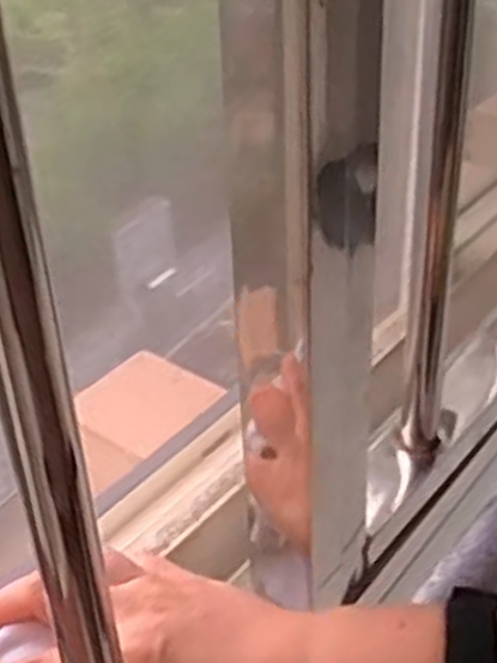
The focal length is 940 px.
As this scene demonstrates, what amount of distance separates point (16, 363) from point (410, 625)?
21.4cm

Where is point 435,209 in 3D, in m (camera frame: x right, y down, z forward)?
(0.093, -0.061, 0.464)

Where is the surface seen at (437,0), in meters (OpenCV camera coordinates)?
(0.082, -0.144, 0.399)

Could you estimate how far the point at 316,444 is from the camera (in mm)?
409

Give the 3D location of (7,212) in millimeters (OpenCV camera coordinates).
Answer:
(-61, -30, 237)

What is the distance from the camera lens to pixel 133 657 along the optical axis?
0.39m

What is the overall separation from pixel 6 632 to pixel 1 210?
0.25 metres

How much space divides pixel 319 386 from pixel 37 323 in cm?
15.8

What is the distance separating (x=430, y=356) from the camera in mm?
519

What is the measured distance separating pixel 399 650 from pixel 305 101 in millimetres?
220

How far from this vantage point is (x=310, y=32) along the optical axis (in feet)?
0.94

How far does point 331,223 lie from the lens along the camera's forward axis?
0.34 meters

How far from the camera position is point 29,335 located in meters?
0.26

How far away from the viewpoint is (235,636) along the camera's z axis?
40.3 centimetres

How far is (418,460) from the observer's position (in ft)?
1.83

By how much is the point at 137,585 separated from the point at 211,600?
0.03 meters

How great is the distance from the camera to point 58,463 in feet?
0.95
